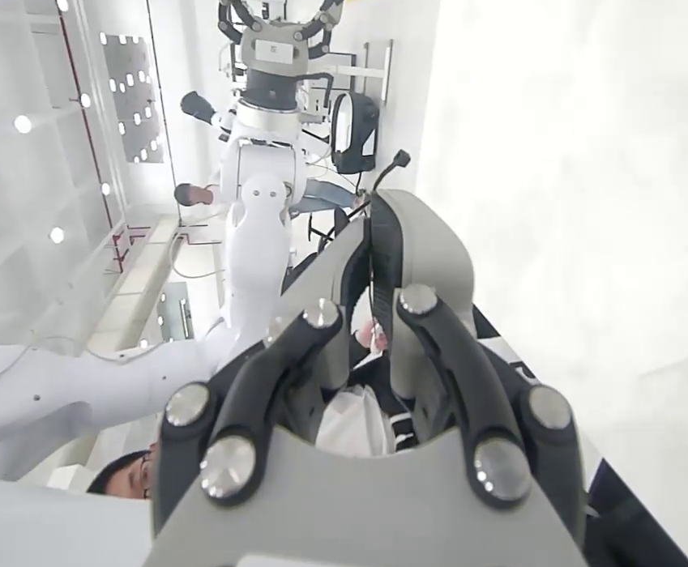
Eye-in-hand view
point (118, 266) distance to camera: 6795 millimeters
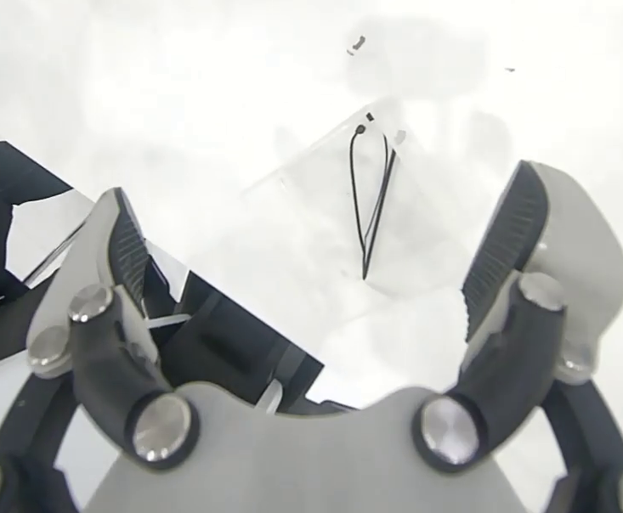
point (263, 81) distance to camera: 212 millimeters
